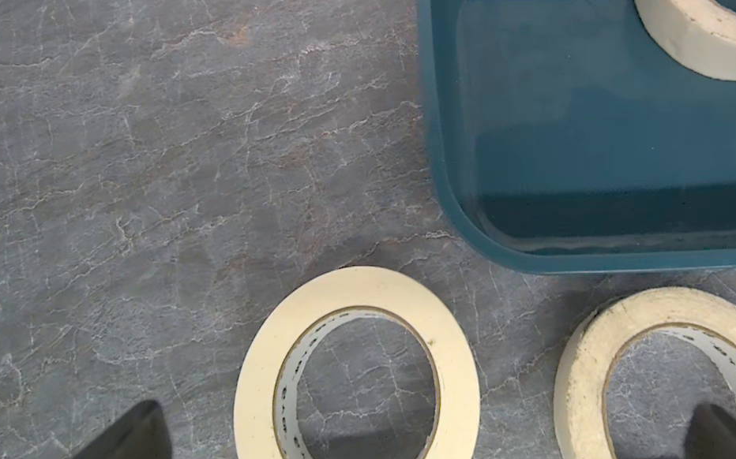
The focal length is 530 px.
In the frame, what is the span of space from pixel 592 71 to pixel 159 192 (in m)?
0.283

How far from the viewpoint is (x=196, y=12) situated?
0.373 m

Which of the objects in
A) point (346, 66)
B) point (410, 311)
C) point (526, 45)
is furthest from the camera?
point (346, 66)

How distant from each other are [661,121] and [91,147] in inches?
14.26

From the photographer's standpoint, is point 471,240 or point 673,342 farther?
point 673,342

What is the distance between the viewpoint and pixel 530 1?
0.332 m

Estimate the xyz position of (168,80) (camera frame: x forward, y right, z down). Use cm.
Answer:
(36.3, -13.4, -9.7)

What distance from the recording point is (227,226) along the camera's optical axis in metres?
0.333

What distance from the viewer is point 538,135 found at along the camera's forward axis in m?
0.313

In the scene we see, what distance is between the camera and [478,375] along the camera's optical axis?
295mm

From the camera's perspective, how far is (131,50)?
0.372 meters

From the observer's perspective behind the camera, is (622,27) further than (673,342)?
Yes

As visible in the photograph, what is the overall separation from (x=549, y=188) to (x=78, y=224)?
0.941 ft

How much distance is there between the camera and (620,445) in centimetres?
27.8

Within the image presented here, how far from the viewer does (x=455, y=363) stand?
26.3 centimetres

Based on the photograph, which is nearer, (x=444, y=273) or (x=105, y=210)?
(x=444, y=273)

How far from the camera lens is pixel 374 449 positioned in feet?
0.969

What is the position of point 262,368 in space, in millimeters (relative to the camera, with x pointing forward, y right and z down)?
(276, -49, 60)

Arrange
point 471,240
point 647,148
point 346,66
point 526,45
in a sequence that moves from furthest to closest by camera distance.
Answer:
1. point 346,66
2. point 526,45
3. point 647,148
4. point 471,240

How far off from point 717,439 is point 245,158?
0.981 feet

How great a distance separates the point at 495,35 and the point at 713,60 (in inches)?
5.23

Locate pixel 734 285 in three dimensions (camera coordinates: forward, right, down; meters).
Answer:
(0.284, 0.203, 0.029)

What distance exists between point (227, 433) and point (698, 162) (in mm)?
300
